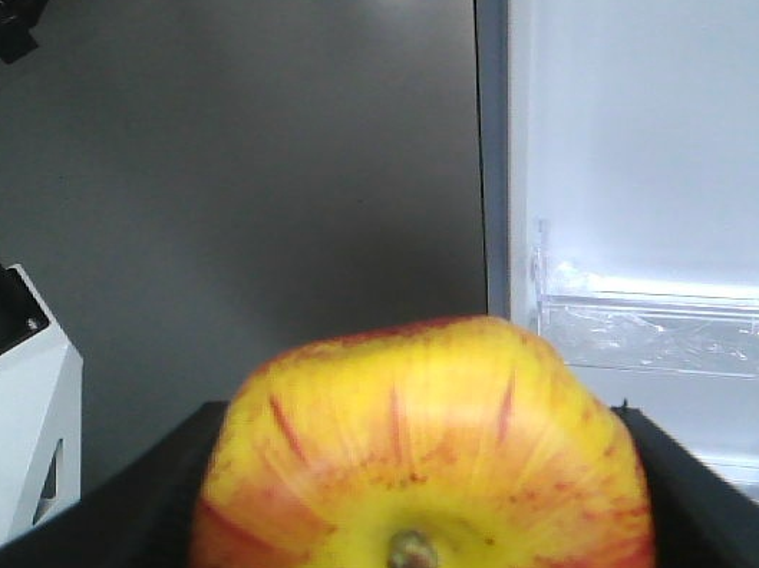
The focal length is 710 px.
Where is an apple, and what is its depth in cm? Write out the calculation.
Position in the image: (418, 484)
Edge pixels: (204, 480), (644, 480)
Size in pixels = 644 - 204 = 440 px
Real size ≈ 5.6 cm
Depth = focal length × real size / size in pixels = 710 × 5.6 / 440 = 9.0 cm
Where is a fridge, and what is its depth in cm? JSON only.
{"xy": [682, 111], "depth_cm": 45.6}
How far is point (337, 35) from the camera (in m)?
2.394
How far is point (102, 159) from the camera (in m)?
2.066
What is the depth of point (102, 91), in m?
2.342
